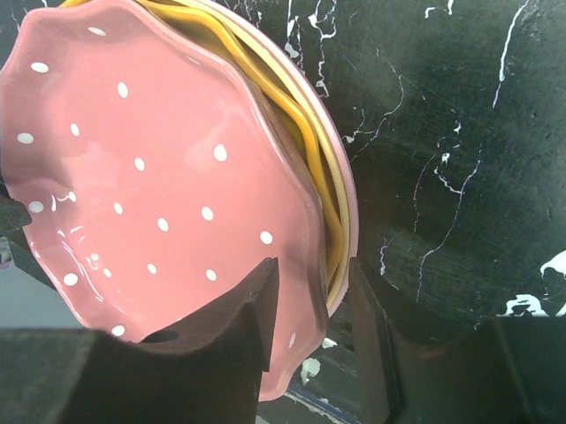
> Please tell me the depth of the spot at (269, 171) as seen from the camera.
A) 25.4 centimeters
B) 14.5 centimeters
B)
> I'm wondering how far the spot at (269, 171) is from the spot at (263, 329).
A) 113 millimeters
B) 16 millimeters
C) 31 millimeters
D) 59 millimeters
D)
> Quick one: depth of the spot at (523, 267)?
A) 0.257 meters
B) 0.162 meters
B)
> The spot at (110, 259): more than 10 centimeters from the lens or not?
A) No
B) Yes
B)
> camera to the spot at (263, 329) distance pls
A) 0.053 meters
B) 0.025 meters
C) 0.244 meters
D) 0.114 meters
D)
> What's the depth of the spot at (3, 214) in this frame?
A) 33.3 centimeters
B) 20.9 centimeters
B)
